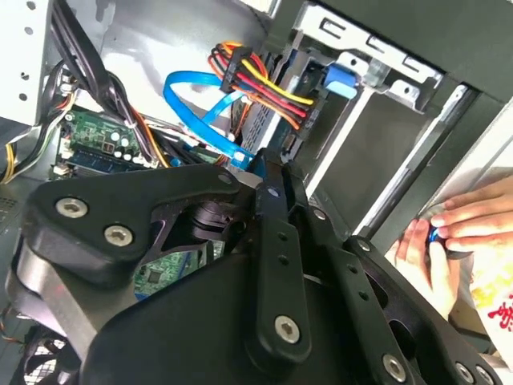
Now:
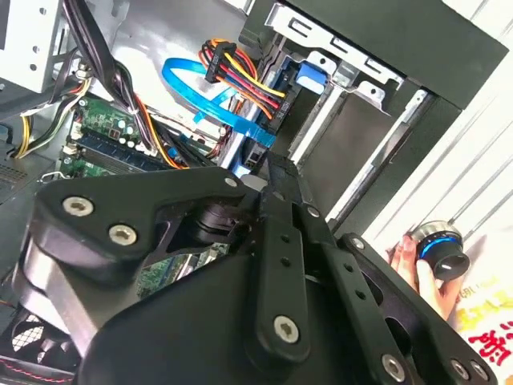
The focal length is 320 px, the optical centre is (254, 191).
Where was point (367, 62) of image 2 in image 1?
[405, 61]
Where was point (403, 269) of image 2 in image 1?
[415, 254]
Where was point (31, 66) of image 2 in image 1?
[21, 95]
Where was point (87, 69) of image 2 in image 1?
[73, 81]
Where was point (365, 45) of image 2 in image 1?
[404, 43]
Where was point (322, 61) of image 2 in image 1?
[353, 62]
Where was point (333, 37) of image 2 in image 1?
[370, 36]
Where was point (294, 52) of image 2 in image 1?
[319, 53]
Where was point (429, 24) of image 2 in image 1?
[474, 14]
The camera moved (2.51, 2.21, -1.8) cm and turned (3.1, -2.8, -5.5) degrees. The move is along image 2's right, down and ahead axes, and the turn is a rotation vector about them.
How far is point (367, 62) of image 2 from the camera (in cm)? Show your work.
Same point in image 1: (405, 61)
Lens distortion: small
Without the rotation = (405, 61) rotated by (-3.1, 2.8, 5.5) degrees = (433, 93)
Disparity in x = 433 - 367 = 66 px
Pixels from centre = 433 - 254 = 179 px
Depth = (focal length * move right - pixels from centre * move ahead) / disparity = (320 * 2.51 - 179 * (-1.8)) / 66 = (803.2 - (-322.2)) / 66 = 1125.4 / 66 = 17.1 cm
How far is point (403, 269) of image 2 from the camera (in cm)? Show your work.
Same point in image 1: (415, 254)
Lens distortion: small
Without the rotation = (415, 254) rotated by (-3.1, 2.8, 5.5) degrees = (430, 291)
Disparity in x = 430 - 403 = 27 px
Pixels from centre = 430 - 254 = 176 px
Depth = (focal length * move right - pixels from centre * move ahead) / disparity = (320 * 2.51 - 176 * (-1.8)) / 27 = (803.2 - (-316.8)) / 27 = 1120 / 27 = 41.5 cm
